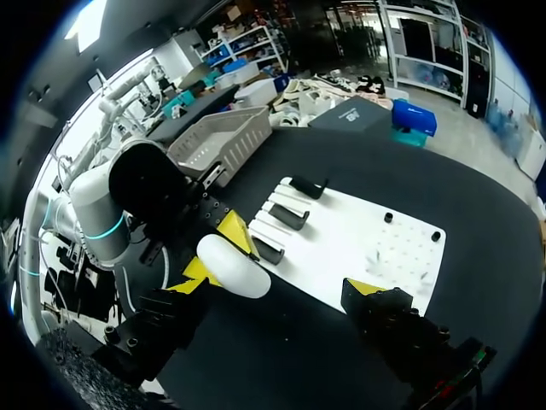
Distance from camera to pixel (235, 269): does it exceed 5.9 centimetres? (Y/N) Y
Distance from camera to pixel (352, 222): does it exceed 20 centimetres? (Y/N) Y
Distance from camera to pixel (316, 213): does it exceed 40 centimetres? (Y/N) N
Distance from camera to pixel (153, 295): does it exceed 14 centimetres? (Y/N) N
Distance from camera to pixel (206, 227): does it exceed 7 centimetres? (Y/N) Y
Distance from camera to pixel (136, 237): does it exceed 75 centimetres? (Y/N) N
